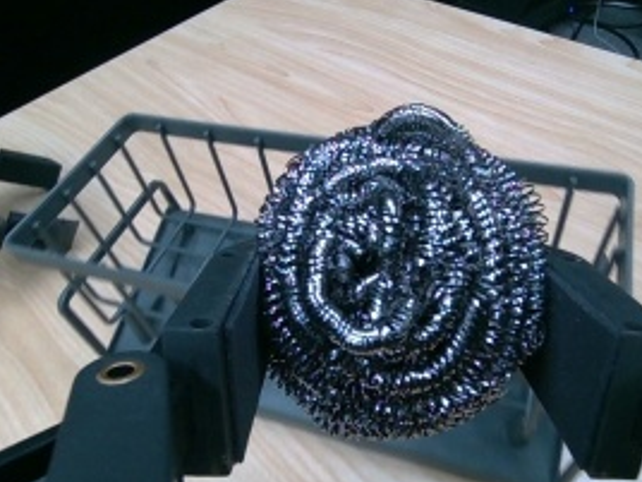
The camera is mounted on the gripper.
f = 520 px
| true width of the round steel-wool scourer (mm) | 47 |
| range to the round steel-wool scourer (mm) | 82 |
